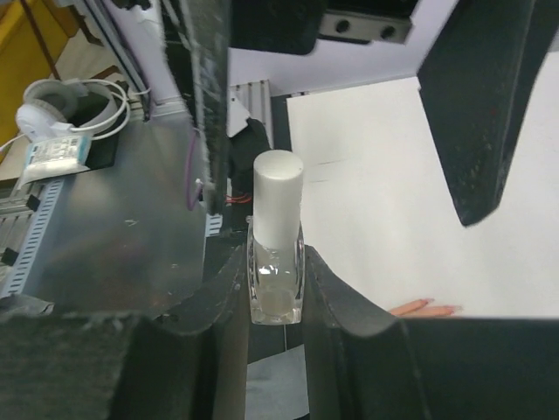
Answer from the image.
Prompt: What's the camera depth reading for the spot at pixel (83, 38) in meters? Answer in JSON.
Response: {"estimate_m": 2.864}

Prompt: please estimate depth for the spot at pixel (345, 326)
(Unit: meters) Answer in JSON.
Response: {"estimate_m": 0.068}

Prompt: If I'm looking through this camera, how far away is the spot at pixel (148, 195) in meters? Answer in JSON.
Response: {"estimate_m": 0.671}

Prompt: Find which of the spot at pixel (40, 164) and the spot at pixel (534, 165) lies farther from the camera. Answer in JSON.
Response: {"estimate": "spot at pixel (40, 164)"}

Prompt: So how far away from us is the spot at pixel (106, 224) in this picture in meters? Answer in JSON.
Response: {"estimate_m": 0.649}

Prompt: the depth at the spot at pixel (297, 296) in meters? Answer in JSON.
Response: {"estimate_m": 0.125}

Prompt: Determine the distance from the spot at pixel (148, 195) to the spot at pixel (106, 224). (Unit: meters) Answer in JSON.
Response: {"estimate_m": 0.094}

